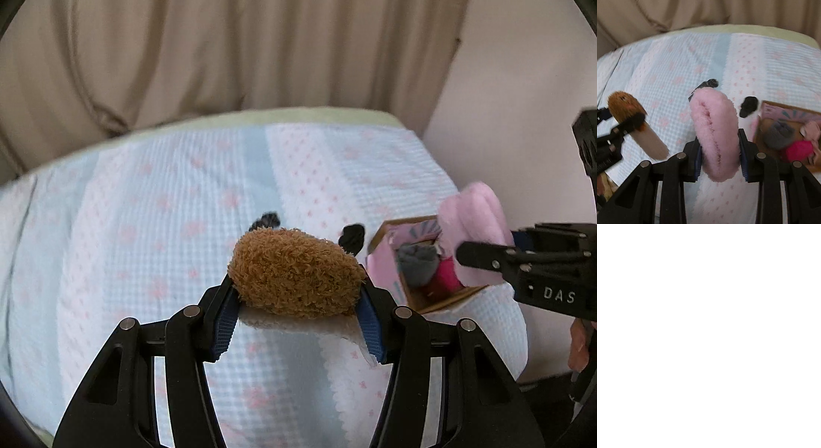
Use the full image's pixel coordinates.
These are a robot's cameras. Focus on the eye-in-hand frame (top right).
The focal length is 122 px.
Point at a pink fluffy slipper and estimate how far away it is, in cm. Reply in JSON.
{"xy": [715, 134], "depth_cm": 8.5}
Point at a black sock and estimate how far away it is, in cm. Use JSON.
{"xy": [748, 105], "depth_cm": 36.2}
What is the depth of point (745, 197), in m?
0.268
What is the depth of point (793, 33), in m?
0.531
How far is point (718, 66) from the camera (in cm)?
48.7
